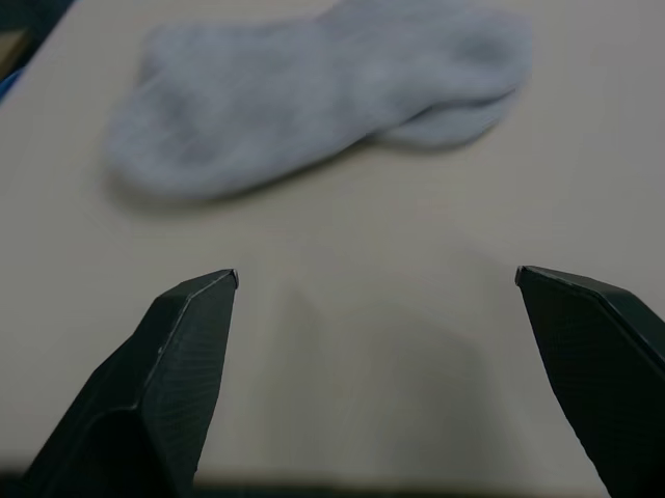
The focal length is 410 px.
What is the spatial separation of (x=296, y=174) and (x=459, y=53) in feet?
0.314

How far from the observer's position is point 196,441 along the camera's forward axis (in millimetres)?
69

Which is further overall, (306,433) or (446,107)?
(446,107)

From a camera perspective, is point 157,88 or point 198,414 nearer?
point 198,414

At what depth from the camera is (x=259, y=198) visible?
15.9 cm

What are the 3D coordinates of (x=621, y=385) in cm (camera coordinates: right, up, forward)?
(4.6, -2.2, 6.3)

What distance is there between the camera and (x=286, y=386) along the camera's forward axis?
4.56 inches

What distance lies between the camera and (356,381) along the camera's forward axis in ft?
0.377

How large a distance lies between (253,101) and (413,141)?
0.077m

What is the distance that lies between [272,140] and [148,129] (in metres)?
0.061

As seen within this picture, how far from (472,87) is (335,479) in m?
0.157

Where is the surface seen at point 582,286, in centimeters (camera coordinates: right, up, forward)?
(4.7, -0.7, 7.5)

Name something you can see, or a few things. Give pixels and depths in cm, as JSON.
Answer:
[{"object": "socks", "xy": [312, 92], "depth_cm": 18.3}]

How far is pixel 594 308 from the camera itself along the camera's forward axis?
7.0cm

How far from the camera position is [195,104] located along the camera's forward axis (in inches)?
7.53

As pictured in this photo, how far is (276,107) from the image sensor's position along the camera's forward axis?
18.3cm

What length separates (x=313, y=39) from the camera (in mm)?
207

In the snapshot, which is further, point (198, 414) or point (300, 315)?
point (300, 315)
